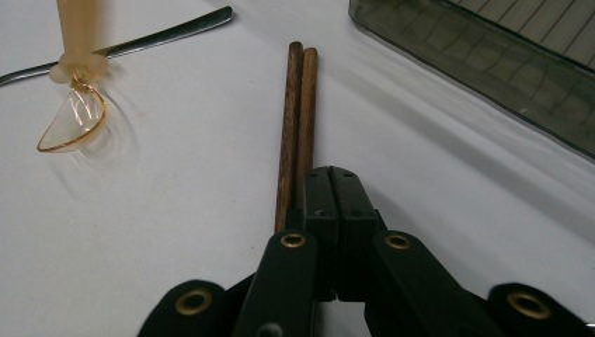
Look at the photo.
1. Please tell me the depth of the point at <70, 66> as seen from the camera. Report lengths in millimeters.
145mm
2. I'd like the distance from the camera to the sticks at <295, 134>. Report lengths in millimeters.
129mm
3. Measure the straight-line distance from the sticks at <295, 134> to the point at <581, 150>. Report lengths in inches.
4.3in
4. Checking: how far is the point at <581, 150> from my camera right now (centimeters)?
11.5cm
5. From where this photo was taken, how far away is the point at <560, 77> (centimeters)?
10.2cm
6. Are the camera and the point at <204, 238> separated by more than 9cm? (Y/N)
Y
